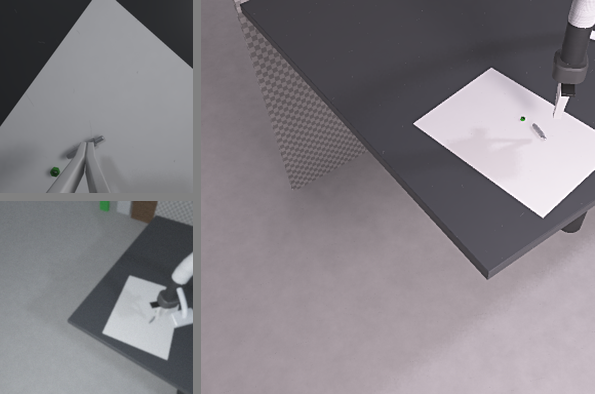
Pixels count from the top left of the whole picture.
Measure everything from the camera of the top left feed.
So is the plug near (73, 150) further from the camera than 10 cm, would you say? yep
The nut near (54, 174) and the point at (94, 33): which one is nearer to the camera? point at (94, 33)
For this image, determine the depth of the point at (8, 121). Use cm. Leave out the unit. 21.3
